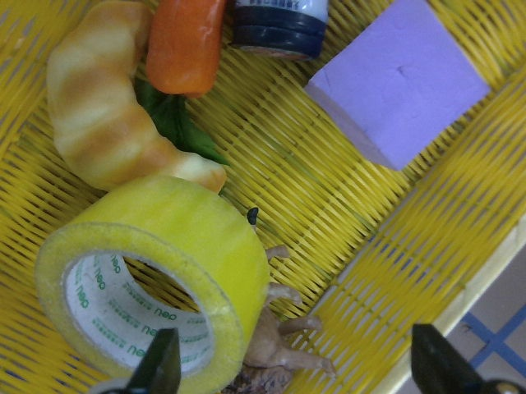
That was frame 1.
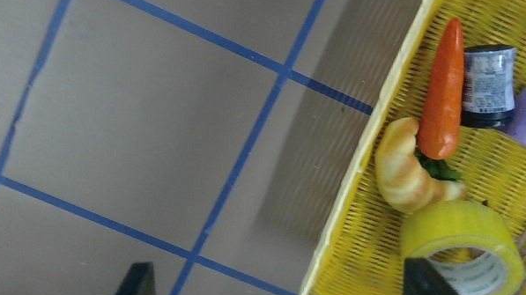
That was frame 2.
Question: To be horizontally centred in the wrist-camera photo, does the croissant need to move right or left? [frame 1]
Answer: right

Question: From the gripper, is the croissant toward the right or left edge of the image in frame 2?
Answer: right

